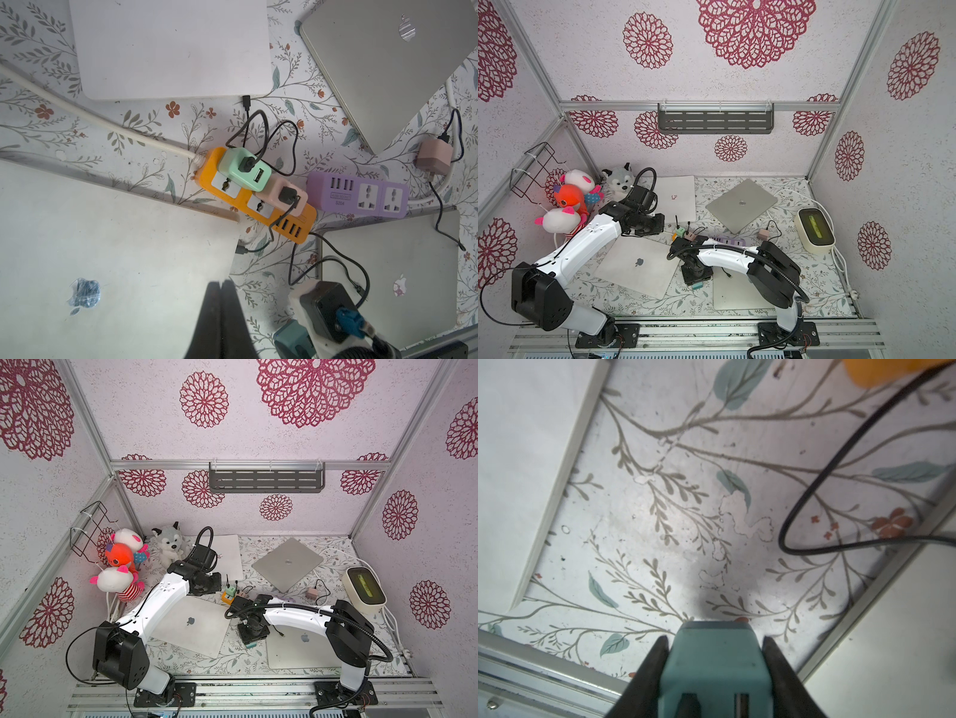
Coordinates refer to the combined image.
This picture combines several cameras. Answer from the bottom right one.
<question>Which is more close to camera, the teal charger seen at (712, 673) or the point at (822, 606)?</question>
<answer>teal charger seen at (712, 673)</answer>
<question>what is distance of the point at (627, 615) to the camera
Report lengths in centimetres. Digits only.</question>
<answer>13.7</answer>
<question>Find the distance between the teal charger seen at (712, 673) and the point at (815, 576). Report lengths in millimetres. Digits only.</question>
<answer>70</answer>
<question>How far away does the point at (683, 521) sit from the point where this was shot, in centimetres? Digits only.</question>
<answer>10.3</answer>
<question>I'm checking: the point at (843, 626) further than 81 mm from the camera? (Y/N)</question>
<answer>Y</answer>
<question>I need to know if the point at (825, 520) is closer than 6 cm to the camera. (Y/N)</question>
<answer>N</answer>
